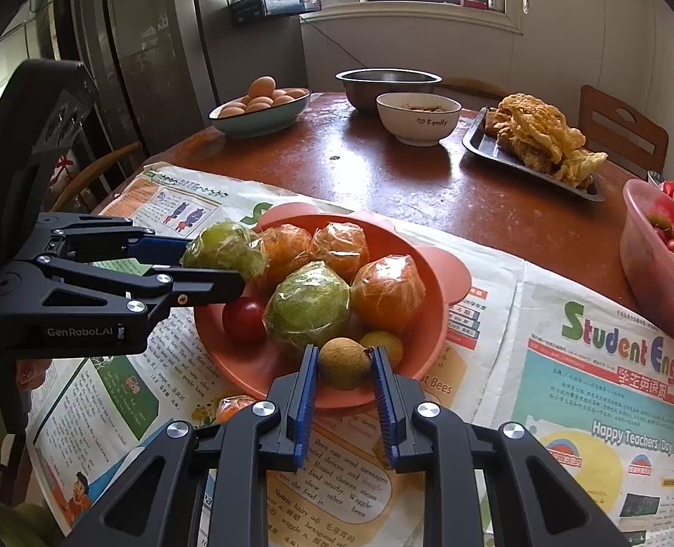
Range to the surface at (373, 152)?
Approx. 33.7 centimetres.
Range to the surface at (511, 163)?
Approx. 27.2 centimetres.
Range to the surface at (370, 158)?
Approx. 32.6 centimetres.
